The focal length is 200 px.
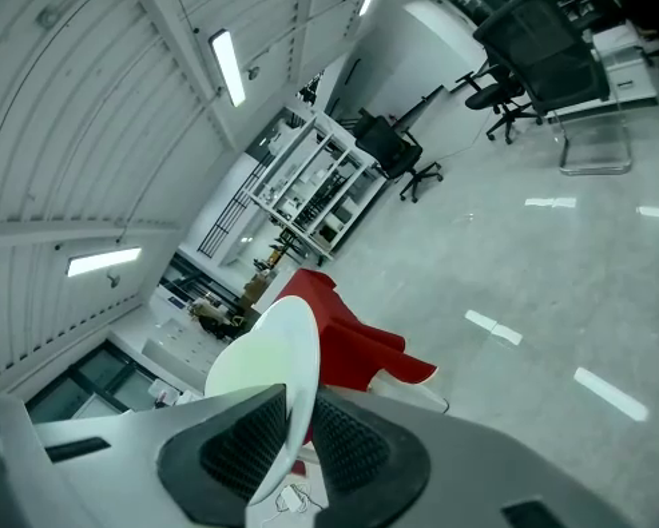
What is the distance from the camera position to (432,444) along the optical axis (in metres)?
0.048

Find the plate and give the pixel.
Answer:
(272, 361)

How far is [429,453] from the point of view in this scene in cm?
4.4

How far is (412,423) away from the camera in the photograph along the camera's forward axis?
0.060m

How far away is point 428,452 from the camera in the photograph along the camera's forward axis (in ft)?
0.147

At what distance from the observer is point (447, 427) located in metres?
0.056
